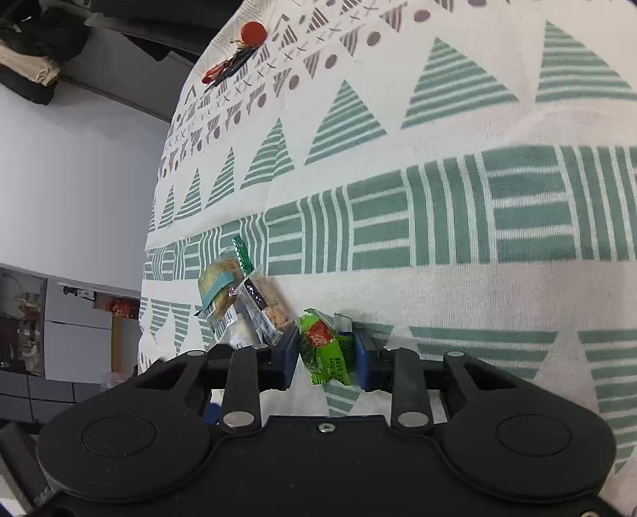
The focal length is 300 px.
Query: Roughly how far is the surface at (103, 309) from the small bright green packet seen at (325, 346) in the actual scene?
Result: 2.199 m
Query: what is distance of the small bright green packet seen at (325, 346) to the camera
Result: 0.127 m
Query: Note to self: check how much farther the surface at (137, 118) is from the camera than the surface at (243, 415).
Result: 1.123 m
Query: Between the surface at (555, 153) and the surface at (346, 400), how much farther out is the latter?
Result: 0.057 m
